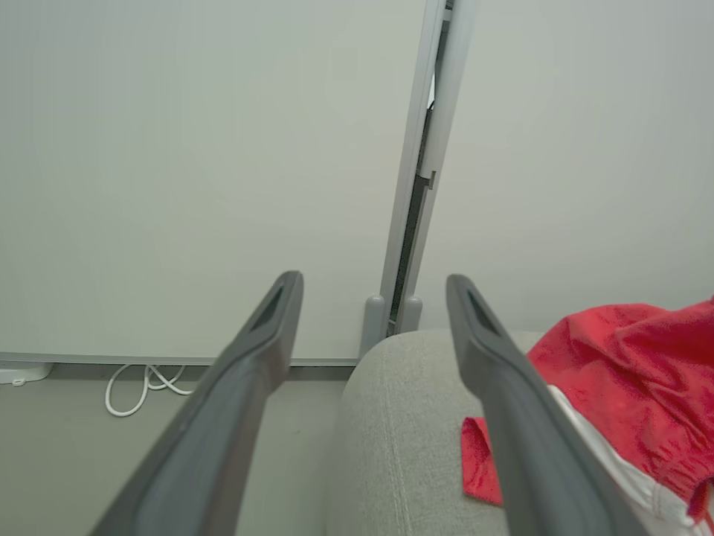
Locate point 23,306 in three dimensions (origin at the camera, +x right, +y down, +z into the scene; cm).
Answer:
(-60.6, 7.0, 67.1)

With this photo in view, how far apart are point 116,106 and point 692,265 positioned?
1.18 m

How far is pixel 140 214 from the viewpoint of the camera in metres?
0.62

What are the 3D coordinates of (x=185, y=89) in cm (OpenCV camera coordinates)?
(-25.7, -26.8, 55.1)

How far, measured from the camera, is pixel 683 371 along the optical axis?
0.21 m

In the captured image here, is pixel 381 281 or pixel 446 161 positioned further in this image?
pixel 381 281

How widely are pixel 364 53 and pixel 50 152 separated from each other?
1.665 ft

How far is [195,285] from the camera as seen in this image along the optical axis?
688 millimetres

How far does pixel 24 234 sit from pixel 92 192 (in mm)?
144

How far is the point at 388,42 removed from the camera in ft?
1.79

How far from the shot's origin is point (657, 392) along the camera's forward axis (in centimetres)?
21.6

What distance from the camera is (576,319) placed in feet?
0.95

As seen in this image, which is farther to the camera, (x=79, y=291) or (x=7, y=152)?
(x=79, y=291)

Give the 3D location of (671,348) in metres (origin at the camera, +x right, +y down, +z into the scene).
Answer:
(0.202, 0.052, 0.218)

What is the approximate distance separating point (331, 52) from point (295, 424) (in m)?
0.67

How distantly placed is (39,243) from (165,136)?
0.29m

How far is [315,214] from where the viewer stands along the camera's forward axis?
25.74 inches

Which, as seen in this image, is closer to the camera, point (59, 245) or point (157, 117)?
point (157, 117)

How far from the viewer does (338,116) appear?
58.8cm

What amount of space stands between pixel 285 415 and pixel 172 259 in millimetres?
373

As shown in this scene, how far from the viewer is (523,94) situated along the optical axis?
0.59 m
